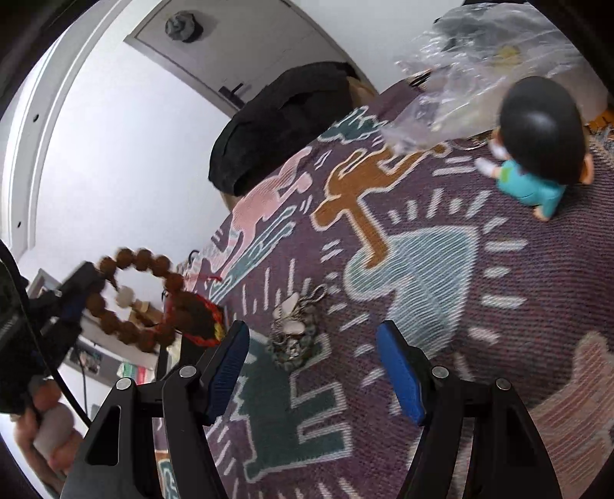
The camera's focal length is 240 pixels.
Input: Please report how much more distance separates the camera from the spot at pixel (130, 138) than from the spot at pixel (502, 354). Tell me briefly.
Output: 105.2 cm farther.
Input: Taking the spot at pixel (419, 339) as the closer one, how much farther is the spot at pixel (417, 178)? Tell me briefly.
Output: Looks like 6.8 cm.
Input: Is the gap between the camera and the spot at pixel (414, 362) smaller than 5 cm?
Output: no
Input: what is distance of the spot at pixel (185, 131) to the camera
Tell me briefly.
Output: Roughly 126.0 cm.
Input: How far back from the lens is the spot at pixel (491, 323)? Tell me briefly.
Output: Close to 10.3 cm.
